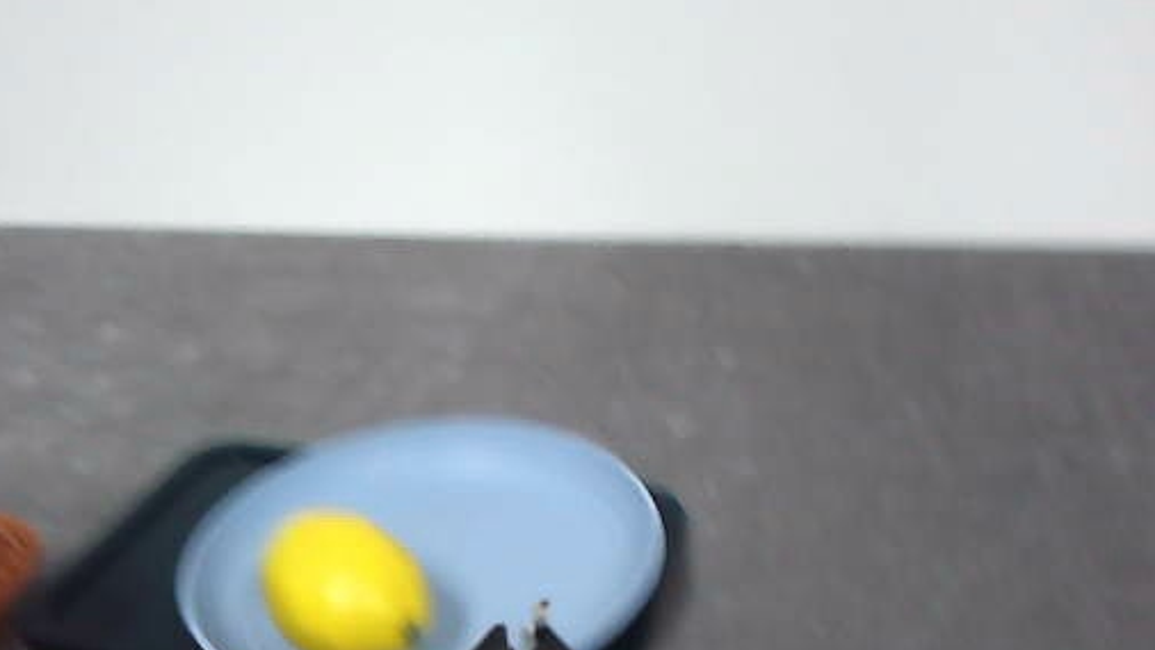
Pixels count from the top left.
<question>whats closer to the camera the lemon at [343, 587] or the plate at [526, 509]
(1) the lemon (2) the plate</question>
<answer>(1) the lemon</answer>
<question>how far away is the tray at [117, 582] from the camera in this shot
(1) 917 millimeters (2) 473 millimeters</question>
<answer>(2) 473 millimeters</answer>
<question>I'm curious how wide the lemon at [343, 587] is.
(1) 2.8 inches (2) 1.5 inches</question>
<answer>(1) 2.8 inches</answer>
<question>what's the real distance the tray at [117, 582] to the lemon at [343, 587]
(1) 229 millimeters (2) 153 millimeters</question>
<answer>(2) 153 millimeters</answer>
